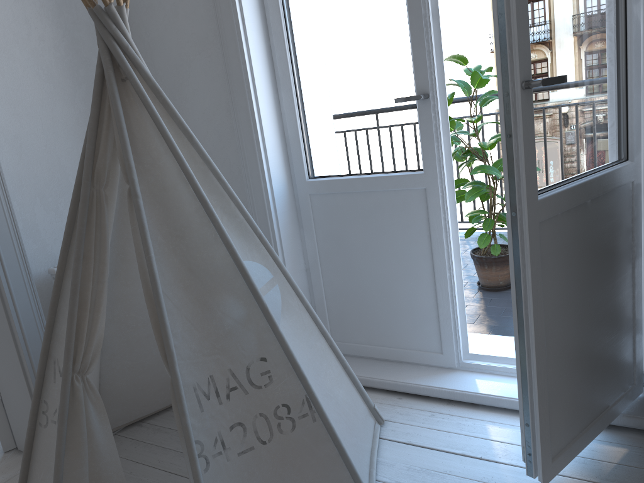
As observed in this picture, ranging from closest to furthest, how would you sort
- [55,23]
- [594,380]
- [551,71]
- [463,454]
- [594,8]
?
[551,71] → [594,8] → [594,380] → [463,454] → [55,23]

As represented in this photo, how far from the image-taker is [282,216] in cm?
223

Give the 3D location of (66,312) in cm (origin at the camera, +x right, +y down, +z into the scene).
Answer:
(-74, 19, 162)

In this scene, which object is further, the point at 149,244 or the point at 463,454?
the point at 463,454

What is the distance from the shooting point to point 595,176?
1465mm

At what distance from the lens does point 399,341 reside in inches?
88.3

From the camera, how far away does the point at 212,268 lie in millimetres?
1499

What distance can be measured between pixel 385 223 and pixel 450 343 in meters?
0.52

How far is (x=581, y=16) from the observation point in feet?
4.47

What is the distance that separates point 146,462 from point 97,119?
1.19 m

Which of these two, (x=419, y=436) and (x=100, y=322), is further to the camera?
(x=419, y=436)

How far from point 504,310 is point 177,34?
1914 mm

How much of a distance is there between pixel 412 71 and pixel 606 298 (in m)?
0.96

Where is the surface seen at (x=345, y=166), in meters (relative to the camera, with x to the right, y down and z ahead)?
(0.09, -0.31, 2.15)

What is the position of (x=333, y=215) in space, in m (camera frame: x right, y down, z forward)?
(0.05, -0.12, 2.23)

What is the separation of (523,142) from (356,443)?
106 centimetres

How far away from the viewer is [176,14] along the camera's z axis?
7.19ft

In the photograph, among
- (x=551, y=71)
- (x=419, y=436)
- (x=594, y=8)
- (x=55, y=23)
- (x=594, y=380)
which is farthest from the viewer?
(x=55, y=23)

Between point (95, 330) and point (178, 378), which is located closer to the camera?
point (178, 378)

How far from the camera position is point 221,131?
224 cm

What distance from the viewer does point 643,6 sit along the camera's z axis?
142cm

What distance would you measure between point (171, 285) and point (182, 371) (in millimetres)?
218

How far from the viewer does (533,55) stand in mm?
1250
